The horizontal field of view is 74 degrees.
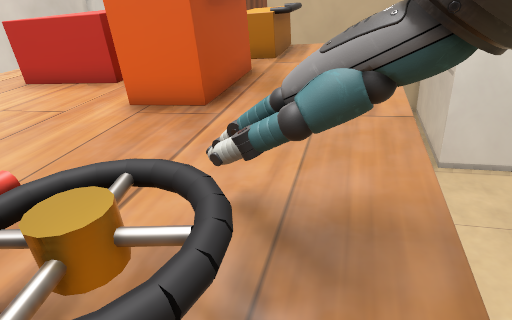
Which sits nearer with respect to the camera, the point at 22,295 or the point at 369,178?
the point at 22,295

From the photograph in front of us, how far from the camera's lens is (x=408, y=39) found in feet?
0.419

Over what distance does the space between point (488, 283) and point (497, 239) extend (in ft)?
0.847

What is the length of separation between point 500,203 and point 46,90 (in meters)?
1.734

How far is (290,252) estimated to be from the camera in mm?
206

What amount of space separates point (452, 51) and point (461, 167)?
1927 millimetres

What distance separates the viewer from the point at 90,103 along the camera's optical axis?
55.8cm

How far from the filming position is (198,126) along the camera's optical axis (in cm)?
41.7

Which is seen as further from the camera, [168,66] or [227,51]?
[227,51]

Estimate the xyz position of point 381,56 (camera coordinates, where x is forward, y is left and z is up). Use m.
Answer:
(0.134, -0.050, 0.041)

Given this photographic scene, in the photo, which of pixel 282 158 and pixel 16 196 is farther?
pixel 282 158

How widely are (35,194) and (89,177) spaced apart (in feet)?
0.082

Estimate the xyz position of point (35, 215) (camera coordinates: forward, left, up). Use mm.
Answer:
(129, 84, -21)

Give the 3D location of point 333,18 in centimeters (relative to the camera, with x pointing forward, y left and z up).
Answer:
(242.7, -55.7, 101.7)

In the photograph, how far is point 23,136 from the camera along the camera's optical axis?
43.7 centimetres

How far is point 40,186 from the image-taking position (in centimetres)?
16.7

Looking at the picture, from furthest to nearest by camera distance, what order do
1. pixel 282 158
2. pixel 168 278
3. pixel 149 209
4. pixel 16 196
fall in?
pixel 282 158, pixel 149 209, pixel 16 196, pixel 168 278

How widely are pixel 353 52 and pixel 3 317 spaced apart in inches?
6.02

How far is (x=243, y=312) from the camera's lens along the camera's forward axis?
170 millimetres

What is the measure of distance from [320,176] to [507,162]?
6.100 feet

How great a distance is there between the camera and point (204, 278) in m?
0.110

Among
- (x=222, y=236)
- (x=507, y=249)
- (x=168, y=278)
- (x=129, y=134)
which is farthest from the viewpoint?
(x=507, y=249)

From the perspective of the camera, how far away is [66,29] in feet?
2.154
